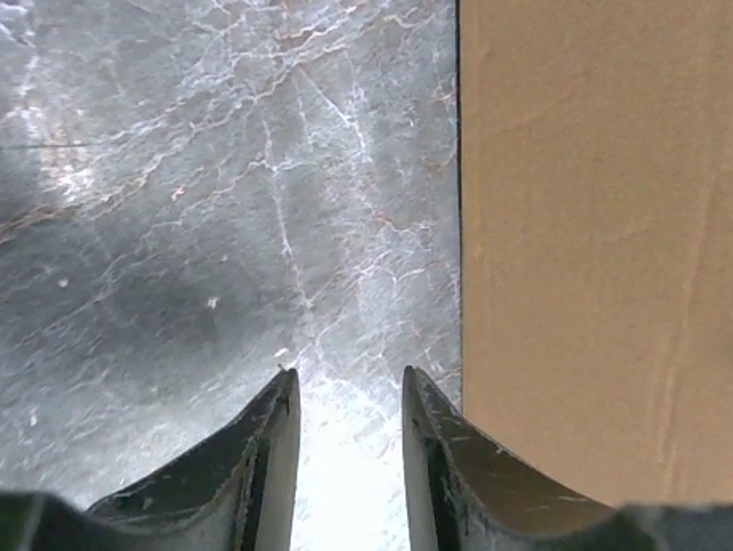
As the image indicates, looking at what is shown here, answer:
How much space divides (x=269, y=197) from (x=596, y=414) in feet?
0.367

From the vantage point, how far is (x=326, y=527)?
195mm

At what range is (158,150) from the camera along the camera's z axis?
0.127 m

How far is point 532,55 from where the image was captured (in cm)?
16.0

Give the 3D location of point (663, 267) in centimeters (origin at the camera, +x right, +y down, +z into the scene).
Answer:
(7.1, -0.2, 15.0)

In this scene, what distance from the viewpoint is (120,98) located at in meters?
0.120

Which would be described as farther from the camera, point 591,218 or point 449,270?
point 449,270

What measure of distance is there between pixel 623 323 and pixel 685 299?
0.019 m

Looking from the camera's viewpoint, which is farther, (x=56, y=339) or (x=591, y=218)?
(x=591, y=218)

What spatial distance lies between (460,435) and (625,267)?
8.1cm

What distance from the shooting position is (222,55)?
0.131 meters

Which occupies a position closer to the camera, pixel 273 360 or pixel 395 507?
pixel 273 360

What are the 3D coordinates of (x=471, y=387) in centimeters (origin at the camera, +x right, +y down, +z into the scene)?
(3.7, 3.9, 21.9)

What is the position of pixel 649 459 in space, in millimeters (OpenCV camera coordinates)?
(78, 51, 171)

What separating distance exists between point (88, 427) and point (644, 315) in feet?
0.442

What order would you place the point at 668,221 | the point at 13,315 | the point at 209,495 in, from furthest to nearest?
the point at 668,221, the point at 13,315, the point at 209,495

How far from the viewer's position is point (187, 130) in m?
0.130

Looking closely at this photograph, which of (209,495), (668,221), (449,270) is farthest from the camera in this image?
(449,270)

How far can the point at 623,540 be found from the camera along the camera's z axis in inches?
1.38

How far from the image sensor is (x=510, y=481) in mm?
82

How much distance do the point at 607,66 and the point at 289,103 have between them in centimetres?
7.4

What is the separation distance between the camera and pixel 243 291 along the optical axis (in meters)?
0.150
